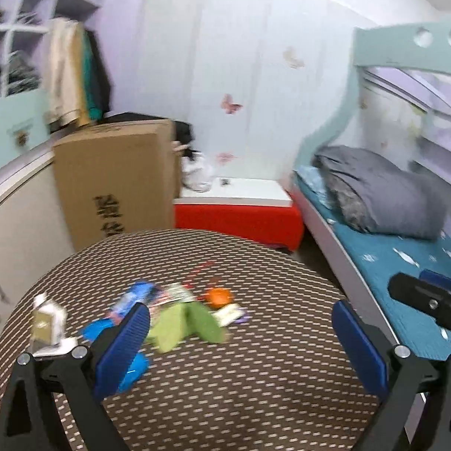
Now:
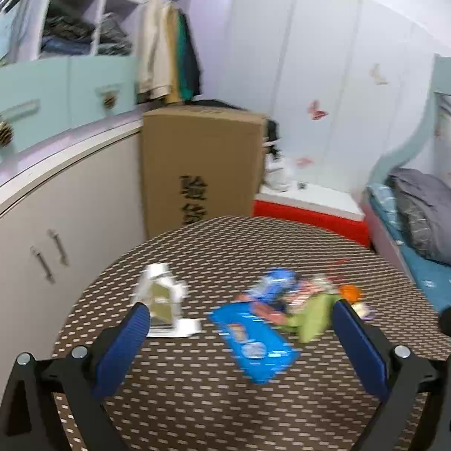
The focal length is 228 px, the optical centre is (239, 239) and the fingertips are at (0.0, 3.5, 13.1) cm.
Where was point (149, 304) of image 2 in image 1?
[34, 329]
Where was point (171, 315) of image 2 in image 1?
[53, 336]
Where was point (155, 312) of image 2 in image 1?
[36, 336]
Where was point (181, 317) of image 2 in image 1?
[64, 336]
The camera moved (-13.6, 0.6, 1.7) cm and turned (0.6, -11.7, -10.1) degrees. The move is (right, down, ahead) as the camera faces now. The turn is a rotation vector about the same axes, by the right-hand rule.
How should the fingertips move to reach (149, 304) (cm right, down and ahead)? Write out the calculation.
Same point in image 1: (34, 329)
Lens distortion: too large to triangulate
Depth ≈ 20.3 cm
Right of the camera ≈ -8.7 cm
Down from the camera ≈ 6.3 cm
Offset = (right, down, depth) − fingertips = (-8.7, 6.3, 20.3) − (0.0, 3.5, 13.1) = (-8.7, 2.8, 7.2) cm
Is that point where the fingertips would close? no
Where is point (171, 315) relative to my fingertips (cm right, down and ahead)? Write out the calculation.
Same point in image 1: (53, 336)
Lens distortion: too large to triangulate
Depth ≈ 21.1 cm
Right of the camera ≈ -6.7 cm
Down from the camera ≈ 7.5 cm
Offset = (right, down, depth) − fingertips = (-6.7, 7.5, 21.1) − (0.0, 3.5, 13.1) = (-6.7, 4.0, 8.0) cm
Is that point where the fingertips would close? no
